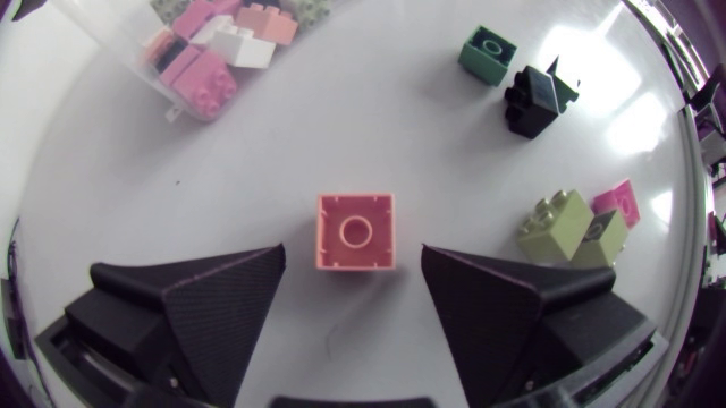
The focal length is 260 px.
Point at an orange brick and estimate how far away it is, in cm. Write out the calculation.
Position in the image: (354, 231)
Edges: (318, 231), (393, 231)
Apparent span = 393 - 318 = 75 px
Physical span: about 3.0 cm
Distance from the camera = focal length * physical span / apparent span = 260 * 3.0 / 75 = 10.4 cm
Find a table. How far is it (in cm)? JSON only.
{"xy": [227, 170], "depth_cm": 13.9}
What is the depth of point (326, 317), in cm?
11.2
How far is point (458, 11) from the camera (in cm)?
17.1
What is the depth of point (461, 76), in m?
0.148
